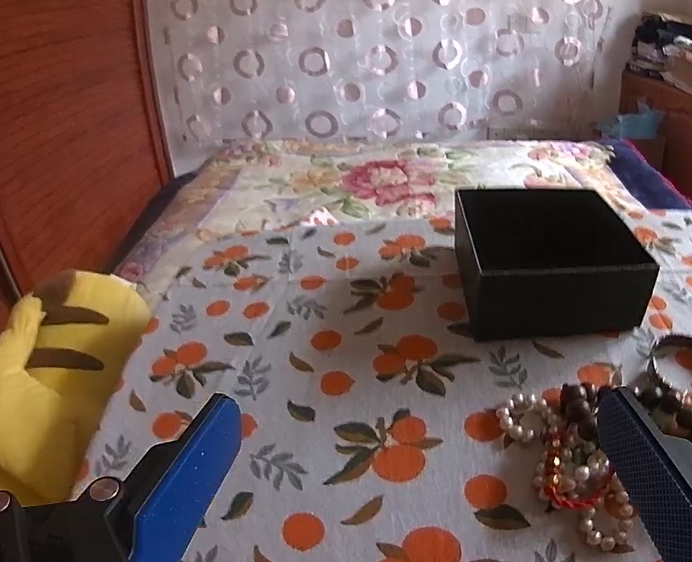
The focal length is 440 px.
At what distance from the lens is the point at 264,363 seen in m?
0.29

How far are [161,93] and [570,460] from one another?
7.849 ft

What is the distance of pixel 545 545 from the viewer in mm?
164

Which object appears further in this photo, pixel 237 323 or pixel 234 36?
pixel 234 36

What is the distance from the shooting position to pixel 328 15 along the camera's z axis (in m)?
1.80

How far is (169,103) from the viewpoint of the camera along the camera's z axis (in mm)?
2054

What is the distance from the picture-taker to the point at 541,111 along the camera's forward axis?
1964 mm

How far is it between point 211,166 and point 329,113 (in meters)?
0.93

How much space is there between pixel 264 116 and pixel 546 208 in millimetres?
2008

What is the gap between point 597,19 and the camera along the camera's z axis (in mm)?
1650

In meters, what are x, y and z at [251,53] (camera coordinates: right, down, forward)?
(-0.502, -1.099, 1.920)

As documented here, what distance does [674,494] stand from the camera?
57 millimetres

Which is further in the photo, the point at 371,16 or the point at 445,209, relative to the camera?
the point at 371,16

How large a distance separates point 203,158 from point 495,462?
7.580 feet

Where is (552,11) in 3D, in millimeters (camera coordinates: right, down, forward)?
(951, -1328, 1668)

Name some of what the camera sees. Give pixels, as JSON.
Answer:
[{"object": "yellow plush toy", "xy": [36, 398]}]

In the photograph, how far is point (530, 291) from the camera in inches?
10.03

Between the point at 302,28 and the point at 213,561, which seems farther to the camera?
the point at 302,28
